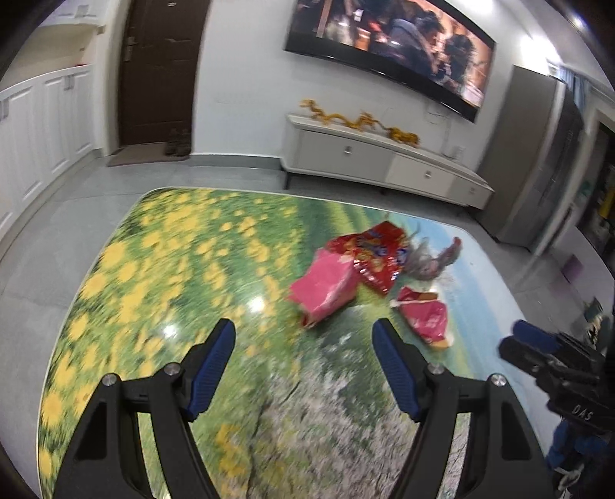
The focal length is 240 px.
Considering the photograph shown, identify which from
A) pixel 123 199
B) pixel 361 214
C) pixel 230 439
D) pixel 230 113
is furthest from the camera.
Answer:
pixel 230 113

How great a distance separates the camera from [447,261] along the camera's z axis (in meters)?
0.246

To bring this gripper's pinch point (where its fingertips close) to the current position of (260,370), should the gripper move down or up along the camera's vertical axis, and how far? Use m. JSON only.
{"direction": "down", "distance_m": 0.044}

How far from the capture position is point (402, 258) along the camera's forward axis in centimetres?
22.1

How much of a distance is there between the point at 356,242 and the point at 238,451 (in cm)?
22.2

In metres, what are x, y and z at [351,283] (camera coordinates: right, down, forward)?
(0.040, 0.021, 0.195)

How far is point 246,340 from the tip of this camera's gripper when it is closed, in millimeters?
63

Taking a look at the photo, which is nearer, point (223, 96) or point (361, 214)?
point (361, 214)

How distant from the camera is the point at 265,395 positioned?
139mm

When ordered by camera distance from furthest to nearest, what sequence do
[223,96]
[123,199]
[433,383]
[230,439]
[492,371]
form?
[223,96]
[123,199]
[492,371]
[230,439]
[433,383]

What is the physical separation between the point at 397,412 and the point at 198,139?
1.638 meters

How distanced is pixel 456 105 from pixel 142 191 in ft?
7.242

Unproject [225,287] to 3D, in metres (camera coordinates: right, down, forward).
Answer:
(-0.069, 0.025, 0.198)

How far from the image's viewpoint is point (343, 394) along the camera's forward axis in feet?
0.488

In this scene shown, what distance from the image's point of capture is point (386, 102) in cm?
125.9

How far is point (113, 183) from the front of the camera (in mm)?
1121

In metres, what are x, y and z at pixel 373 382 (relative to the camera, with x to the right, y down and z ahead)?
(0.053, 0.095, 0.158)

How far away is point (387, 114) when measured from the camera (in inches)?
52.06

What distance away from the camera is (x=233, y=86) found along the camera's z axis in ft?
3.554

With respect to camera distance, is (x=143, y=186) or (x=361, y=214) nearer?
(x=361, y=214)

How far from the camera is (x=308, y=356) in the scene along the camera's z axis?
167 millimetres

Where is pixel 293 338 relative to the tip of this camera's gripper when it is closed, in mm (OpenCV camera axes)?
(-8, 27, 46)

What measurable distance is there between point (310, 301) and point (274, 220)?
148 mm

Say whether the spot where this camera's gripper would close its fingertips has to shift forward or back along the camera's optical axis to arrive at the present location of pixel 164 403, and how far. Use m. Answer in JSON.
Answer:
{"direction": "back", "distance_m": 0.078}

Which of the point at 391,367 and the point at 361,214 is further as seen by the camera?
the point at 361,214

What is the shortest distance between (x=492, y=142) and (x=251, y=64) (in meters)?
2.111

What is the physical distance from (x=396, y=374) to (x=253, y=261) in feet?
0.577
